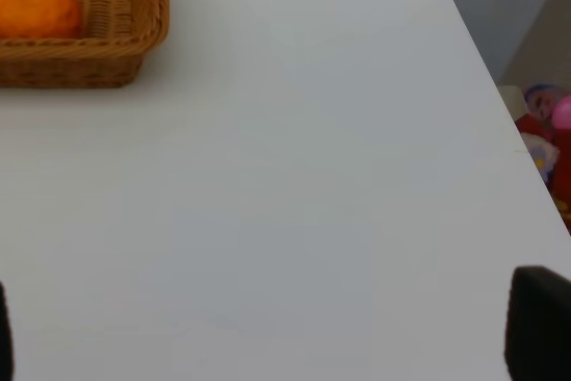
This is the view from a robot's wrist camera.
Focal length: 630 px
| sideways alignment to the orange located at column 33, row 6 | 0.164 meters to the left |
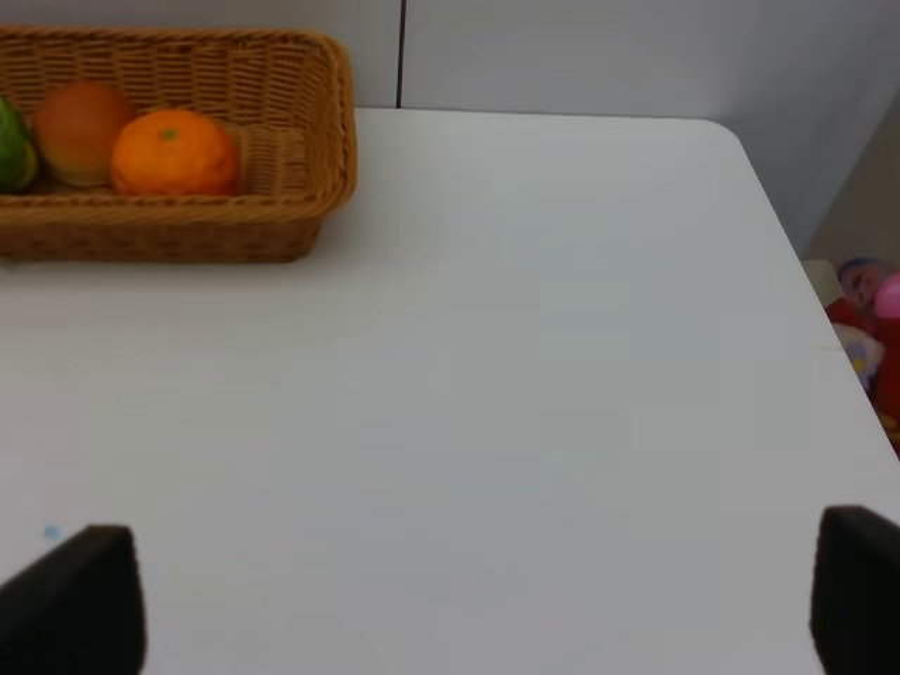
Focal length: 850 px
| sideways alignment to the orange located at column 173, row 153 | 0.164 meters to the left |
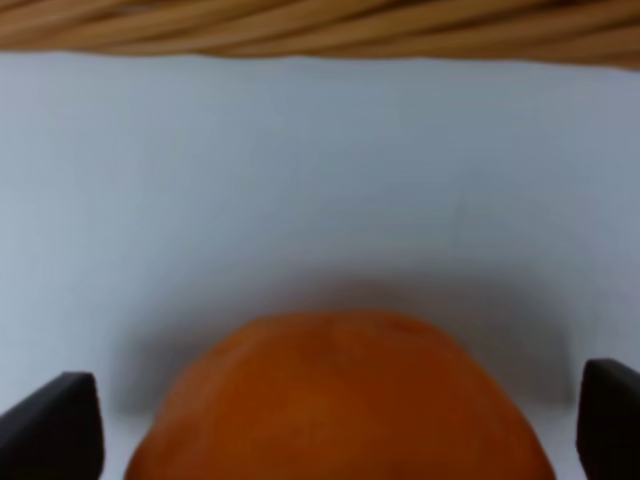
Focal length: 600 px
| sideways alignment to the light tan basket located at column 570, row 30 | 0.048 meters to the right |
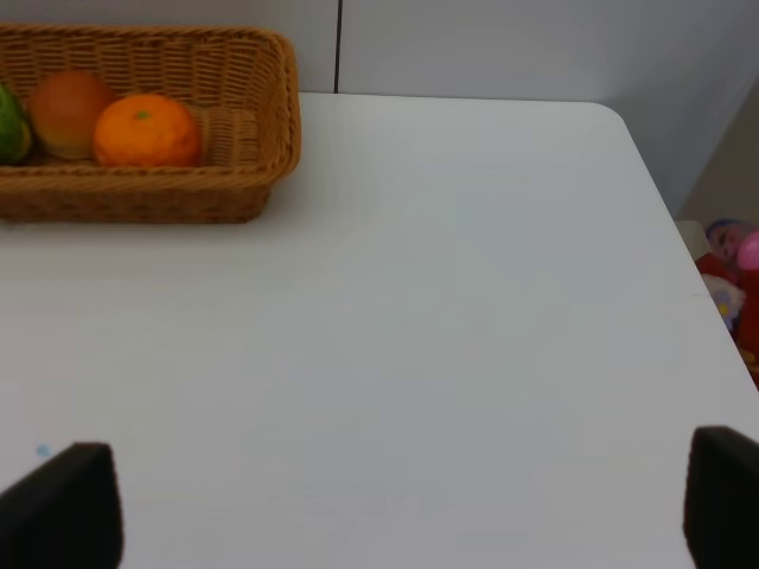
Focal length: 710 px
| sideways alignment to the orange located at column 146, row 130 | 0.164 meters to the left |
